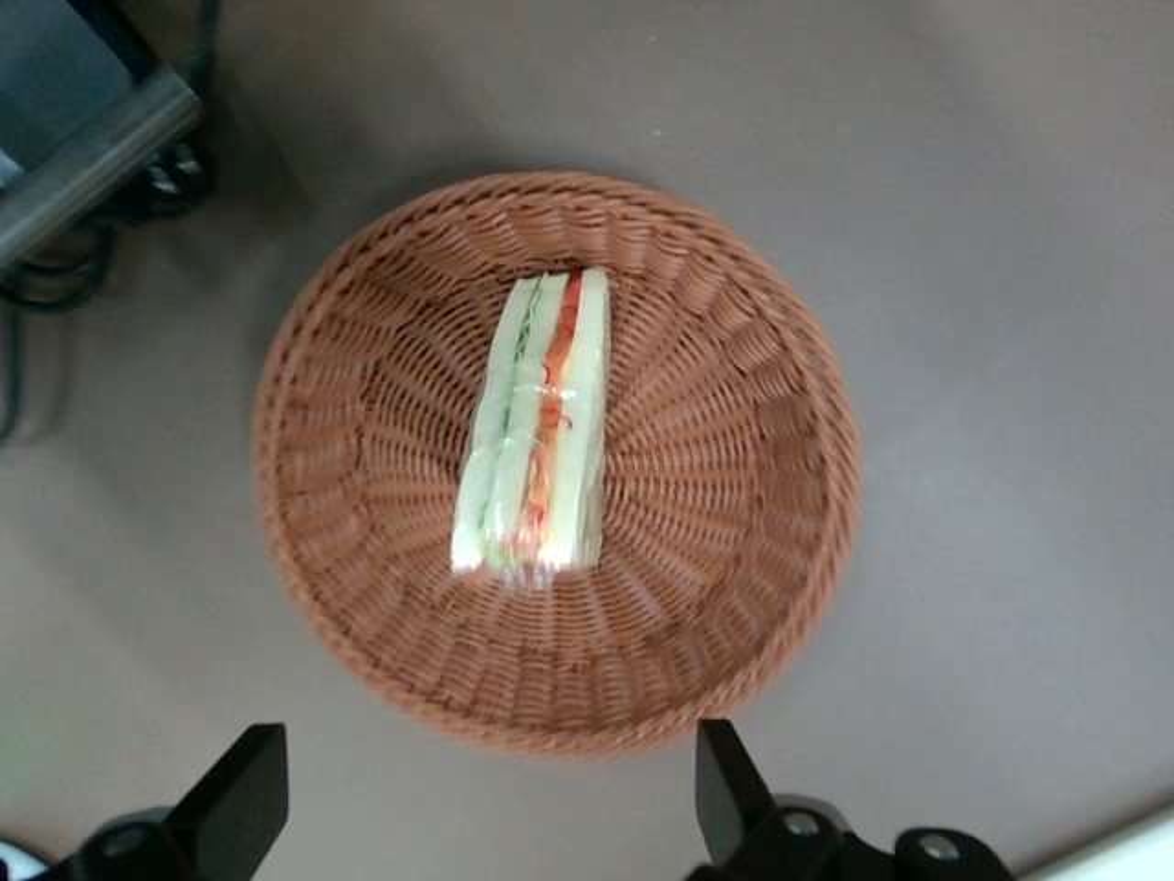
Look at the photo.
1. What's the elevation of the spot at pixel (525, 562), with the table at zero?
11 cm.
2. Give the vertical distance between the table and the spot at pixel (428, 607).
2 cm.
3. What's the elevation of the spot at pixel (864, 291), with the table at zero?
0 cm.
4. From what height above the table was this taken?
37 cm.
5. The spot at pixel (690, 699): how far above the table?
4 cm.
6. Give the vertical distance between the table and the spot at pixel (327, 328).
4 cm.
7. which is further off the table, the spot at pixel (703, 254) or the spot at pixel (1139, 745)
The spot at pixel (703, 254).
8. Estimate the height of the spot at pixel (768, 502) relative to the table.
2 cm.
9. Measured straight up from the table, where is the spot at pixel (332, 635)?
5 cm.
